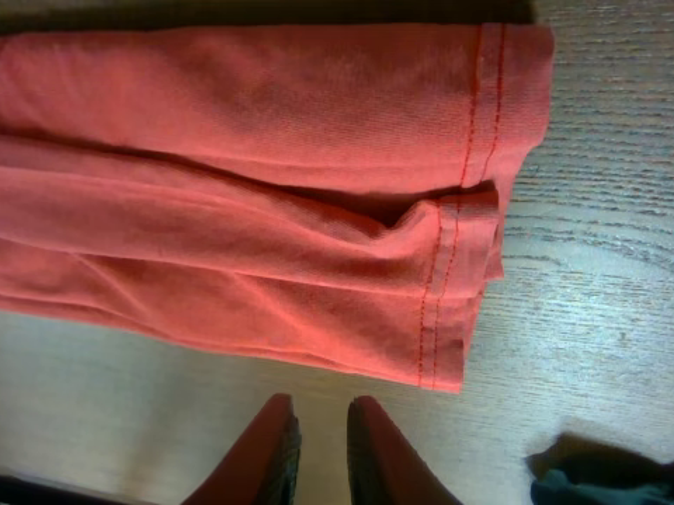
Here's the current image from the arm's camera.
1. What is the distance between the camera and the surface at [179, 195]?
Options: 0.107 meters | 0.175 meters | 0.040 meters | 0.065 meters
0.175 meters
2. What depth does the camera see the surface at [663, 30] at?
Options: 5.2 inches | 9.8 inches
5.2 inches
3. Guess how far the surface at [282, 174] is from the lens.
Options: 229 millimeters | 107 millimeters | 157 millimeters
157 millimeters
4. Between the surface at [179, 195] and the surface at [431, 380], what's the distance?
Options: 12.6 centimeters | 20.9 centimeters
12.6 centimeters
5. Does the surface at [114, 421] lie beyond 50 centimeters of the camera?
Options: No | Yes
No
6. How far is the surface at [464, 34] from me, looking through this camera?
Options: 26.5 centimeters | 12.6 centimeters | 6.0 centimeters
12.6 centimeters
